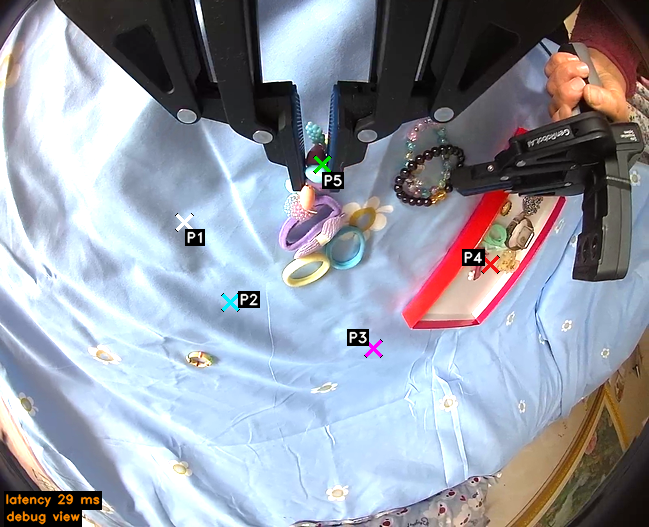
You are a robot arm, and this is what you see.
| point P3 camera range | 12.5 in |
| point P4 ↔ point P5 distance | 13.4 in |
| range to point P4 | 12.5 in |
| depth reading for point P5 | 4.2 in |
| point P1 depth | 5.7 in |
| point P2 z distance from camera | 7.9 in |
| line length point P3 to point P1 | 11.1 in |
